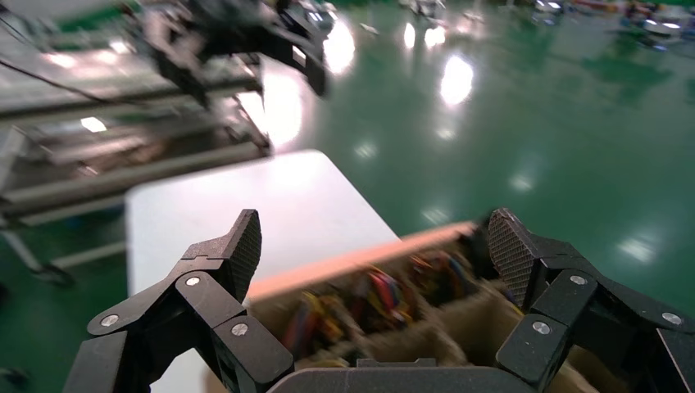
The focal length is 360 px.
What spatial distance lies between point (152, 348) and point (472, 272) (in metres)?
0.45

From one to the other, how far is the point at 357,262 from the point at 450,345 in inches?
5.58

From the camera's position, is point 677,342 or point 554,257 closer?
point 677,342

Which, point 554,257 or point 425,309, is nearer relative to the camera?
point 554,257

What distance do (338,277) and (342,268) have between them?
0.02 meters

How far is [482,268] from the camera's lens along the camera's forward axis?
478 millimetres

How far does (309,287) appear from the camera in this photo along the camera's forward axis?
16.29 inches

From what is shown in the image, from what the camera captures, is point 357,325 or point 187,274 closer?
point 187,274

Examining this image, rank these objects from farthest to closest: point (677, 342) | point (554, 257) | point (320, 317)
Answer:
point (320, 317)
point (554, 257)
point (677, 342)

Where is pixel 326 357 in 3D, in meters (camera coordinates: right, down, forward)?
(-0.024, 0.160, 0.364)

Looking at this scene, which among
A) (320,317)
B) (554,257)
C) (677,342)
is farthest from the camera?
(320,317)

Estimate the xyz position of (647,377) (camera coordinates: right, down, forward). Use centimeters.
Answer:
(7.0, 4.2, 8.3)

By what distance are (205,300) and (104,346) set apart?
0.073ft

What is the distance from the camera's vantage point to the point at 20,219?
1396mm

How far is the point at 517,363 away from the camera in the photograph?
68mm

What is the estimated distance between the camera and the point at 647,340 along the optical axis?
0.08m

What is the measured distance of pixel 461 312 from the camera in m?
0.42

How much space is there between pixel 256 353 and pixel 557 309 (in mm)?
70

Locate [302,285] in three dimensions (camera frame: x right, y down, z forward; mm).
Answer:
(-54, 98, 413)

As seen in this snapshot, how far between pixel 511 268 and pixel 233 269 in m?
0.10

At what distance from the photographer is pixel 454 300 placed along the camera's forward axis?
45.5 cm

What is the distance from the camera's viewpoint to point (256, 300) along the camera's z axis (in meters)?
0.40

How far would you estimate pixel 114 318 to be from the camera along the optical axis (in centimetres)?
8.6
